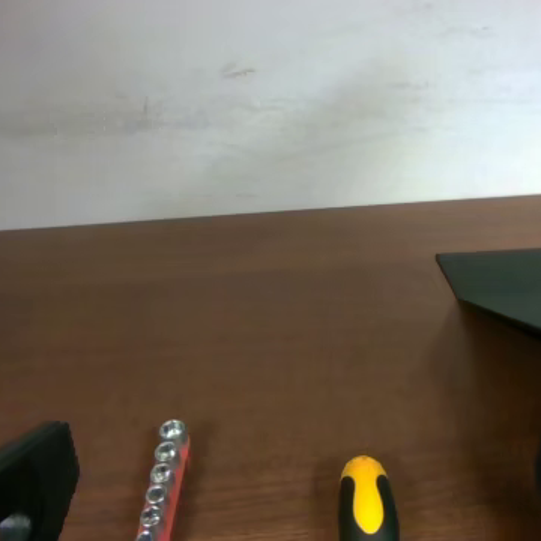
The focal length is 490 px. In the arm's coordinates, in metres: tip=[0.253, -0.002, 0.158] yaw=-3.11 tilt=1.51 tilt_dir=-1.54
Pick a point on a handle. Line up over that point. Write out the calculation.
Handle: at (365, 502)
Where the gripper would land: below the picture
Error right in the picture: about 0.022 m
Error up in the picture: about 0.082 m
Picture right, in the arm's axes = (cos(yaw), sin(yaw)) = (cos(-3.11), sin(-3.11)) = (-1.000, -0.032)
Picture up, in the arm's axes = (-sin(yaw), cos(yaw)) = (0.032, -1.000)
Move = error right * picture right + error up * picture up = 0.022 * (-1.000, -0.032) + 0.082 * (0.032, -1.000) = (-0.019, -0.083) m
Goal = tip + move = (0.253, -0.002) + (-0.019, -0.083) = (0.234, -0.085) m
Distance to move = sqrt((-0.019)^2 + (-0.083)^2) = 0.085 m
Lined up to begin with (within 0.02 m)? 0.085 >= 0.02, so no
